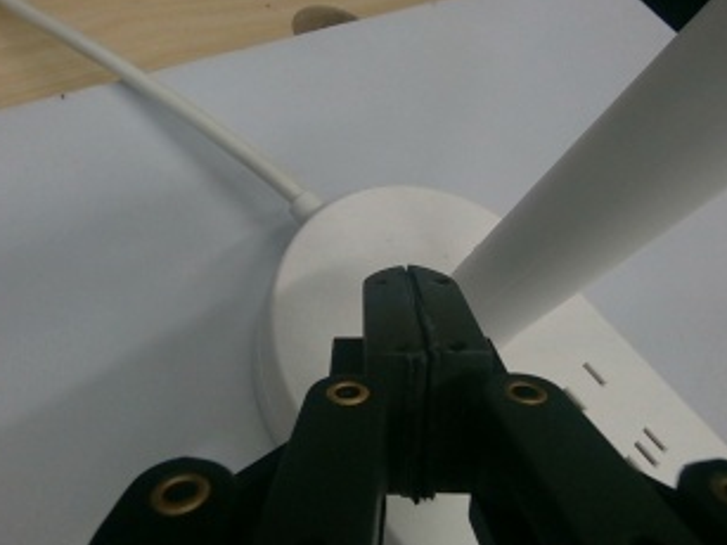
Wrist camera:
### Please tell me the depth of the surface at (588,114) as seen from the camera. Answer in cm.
28.2 cm from the camera.

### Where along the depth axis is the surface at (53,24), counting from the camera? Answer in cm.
I'd estimate 19.2 cm.

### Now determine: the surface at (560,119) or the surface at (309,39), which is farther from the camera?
Looks like the surface at (560,119).

